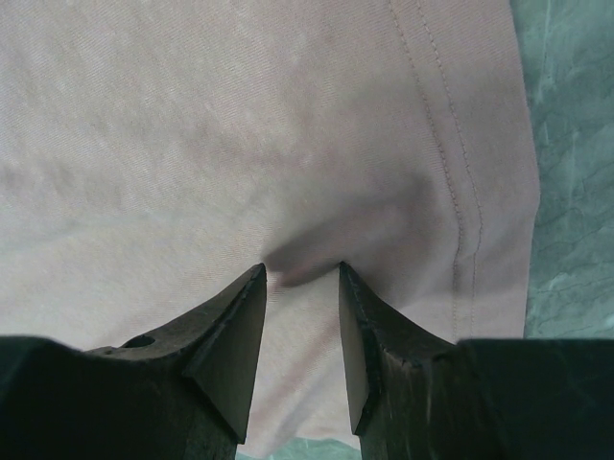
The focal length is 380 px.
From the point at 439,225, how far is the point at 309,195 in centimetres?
4.6

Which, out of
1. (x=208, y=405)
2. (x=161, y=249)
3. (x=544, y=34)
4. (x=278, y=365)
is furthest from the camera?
(x=278, y=365)

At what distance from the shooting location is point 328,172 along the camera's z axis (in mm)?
127

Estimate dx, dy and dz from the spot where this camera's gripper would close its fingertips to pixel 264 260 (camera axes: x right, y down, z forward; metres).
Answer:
(-0.015, -0.005, 0.004)

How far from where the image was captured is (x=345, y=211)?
0.441ft

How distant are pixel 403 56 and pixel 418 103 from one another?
0.01 meters

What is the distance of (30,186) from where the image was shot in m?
0.15

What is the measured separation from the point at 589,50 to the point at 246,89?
3.77 inches

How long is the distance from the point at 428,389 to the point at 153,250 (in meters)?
0.14

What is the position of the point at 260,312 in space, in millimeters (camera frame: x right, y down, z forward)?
(-20, 31, 139)

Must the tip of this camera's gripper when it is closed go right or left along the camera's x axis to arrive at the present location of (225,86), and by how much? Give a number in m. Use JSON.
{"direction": "left", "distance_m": 0.023}

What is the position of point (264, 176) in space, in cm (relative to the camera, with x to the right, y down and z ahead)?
(-1.8, -1.8, 13.2)

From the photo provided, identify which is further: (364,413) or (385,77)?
(385,77)

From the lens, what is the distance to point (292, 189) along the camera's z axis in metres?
0.13

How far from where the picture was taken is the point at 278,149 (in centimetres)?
12.7

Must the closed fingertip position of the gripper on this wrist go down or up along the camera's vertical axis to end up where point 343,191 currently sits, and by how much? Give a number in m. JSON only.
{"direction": "up", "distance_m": 0.031}

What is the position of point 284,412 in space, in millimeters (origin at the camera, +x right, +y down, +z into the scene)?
(-16, 99, 201)

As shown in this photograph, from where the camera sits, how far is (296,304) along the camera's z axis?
165 millimetres

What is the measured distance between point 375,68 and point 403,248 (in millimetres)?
63

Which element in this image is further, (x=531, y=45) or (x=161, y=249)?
(x=161, y=249)

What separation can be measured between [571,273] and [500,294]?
0.02 metres

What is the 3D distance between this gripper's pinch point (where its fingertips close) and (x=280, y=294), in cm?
2.0

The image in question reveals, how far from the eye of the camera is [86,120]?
136mm

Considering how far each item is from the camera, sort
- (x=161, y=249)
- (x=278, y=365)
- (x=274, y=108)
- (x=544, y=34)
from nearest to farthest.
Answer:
(x=544, y=34) → (x=274, y=108) → (x=161, y=249) → (x=278, y=365)

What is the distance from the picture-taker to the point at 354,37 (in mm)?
105

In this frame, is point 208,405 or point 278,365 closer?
point 208,405

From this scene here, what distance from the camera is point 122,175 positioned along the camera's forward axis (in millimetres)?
141
